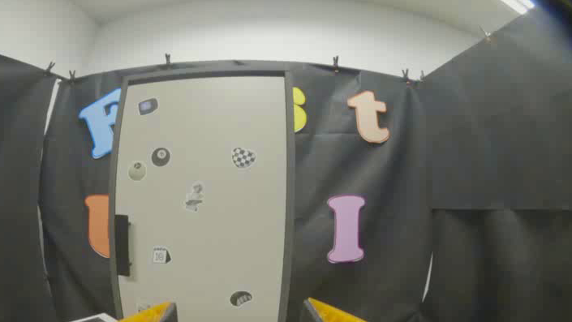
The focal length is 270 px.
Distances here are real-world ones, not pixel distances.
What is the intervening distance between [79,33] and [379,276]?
2.367 metres

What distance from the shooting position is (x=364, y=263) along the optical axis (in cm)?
100.1

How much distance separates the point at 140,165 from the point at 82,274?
0.771m

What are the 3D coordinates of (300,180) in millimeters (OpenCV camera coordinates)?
(58, 85, 1037)

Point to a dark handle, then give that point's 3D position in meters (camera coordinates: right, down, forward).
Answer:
[122,245], at (-0.337, 0.193, 0.450)

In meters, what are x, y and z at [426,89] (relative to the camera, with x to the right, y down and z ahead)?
(0.718, -0.442, 1.168)

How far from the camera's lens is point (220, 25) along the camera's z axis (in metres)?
1.372

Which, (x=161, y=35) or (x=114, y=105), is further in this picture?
(x=161, y=35)

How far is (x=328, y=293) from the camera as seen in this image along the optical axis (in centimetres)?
95.4

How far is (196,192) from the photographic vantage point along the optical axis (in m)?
0.486

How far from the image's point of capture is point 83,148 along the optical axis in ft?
3.253

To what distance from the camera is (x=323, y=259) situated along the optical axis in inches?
38.47

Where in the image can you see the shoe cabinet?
(201,224)

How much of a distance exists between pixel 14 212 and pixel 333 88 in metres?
1.556

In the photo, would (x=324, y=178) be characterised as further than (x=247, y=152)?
Yes

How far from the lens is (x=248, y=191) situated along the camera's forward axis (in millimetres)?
492

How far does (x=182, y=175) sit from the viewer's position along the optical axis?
1.615 feet

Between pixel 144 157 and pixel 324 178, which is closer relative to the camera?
pixel 144 157

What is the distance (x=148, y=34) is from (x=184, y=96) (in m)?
1.283
